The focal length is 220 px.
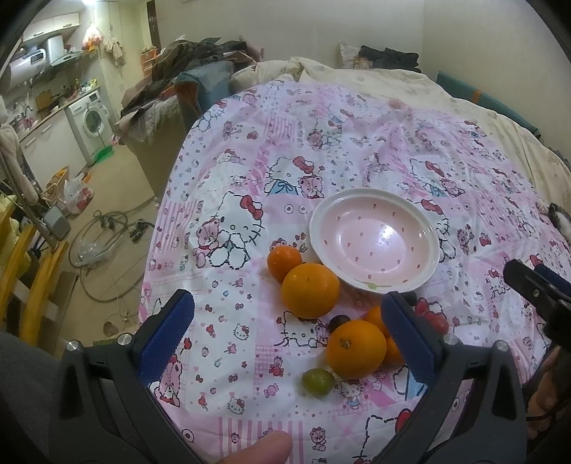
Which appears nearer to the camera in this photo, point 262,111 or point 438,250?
point 438,250

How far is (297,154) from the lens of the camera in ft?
1.53

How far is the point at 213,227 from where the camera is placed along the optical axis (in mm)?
306

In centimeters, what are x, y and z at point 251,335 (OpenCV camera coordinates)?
(-3.8, 11.4, 21.5)

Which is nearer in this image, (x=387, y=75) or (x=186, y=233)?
(x=186, y=233)

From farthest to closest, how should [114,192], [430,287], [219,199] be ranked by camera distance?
[114,192] → [219,199] → [430,287]

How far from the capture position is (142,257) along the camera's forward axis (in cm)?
89.0

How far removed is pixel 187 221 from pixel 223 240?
0.323 feet

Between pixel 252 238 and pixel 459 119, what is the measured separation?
1024 mm

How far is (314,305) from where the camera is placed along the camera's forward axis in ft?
0.72

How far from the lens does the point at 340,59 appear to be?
1262 mm

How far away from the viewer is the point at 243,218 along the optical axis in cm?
32.2

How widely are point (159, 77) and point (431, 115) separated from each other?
116.5 centimetres

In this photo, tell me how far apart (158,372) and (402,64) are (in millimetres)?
1835

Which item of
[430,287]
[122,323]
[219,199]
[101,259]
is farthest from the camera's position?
[101,259]

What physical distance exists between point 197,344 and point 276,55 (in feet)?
5.37

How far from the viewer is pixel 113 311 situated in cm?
70.0

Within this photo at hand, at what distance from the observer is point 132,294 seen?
76.1cm

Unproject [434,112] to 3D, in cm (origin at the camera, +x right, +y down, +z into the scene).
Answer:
(67.0, -52.9, 72.8)

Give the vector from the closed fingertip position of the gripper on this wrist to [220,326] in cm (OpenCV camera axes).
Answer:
(-7.3, 7.2, 8.7)

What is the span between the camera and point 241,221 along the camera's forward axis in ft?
1.04

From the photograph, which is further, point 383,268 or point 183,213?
point 183,213

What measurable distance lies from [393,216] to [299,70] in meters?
0.91

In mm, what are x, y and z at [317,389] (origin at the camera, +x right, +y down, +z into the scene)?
(29, 151, 167)

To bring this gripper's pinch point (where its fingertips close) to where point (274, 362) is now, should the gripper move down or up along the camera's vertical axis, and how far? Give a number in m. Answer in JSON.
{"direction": "down", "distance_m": 0.102}

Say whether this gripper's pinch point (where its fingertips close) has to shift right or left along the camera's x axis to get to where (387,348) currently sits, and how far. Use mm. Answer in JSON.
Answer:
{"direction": "right", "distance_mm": 102}

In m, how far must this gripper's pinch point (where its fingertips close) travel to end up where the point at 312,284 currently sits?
0.10
